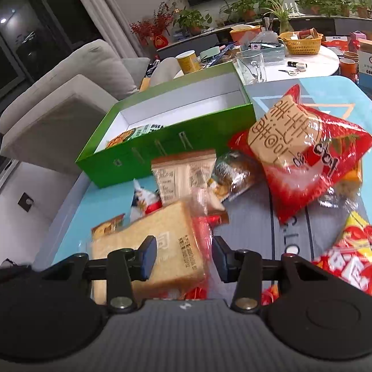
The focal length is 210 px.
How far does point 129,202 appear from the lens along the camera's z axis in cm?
30.2

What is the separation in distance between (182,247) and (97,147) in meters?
0.303

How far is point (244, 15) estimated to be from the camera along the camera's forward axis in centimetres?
159.6

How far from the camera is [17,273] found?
14.0 centimetres

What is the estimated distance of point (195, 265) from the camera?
12.6 centimetres

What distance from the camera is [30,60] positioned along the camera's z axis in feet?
3.459

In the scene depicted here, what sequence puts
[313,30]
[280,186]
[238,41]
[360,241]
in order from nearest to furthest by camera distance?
[360,241] → [280,186] → [313,30] → [238,41]

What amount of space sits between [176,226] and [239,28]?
1.212 meters

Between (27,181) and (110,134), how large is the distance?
0.963 metres

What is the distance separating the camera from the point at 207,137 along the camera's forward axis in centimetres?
26.2

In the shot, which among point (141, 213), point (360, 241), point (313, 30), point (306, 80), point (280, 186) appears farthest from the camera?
point (313, 30)

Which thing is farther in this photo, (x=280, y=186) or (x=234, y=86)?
(x=234, y=86)

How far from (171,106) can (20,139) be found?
1.772 ft

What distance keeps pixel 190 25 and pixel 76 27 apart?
1.160m

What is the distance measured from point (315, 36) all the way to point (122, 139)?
0.862 metres

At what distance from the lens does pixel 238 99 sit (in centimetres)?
38.1

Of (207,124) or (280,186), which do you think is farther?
(207,124)

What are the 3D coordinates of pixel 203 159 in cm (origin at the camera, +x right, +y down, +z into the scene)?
(2.0, -2.9, 24.0)

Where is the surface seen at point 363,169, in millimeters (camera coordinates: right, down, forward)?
(205, -21, 182)

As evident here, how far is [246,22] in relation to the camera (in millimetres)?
1646

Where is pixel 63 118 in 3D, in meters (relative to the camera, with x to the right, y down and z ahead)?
(-0.343, -0.191, 0.503)

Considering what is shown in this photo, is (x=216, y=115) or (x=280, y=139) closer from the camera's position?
(x=280, y=139)

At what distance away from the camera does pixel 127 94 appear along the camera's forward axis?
24.14 inches
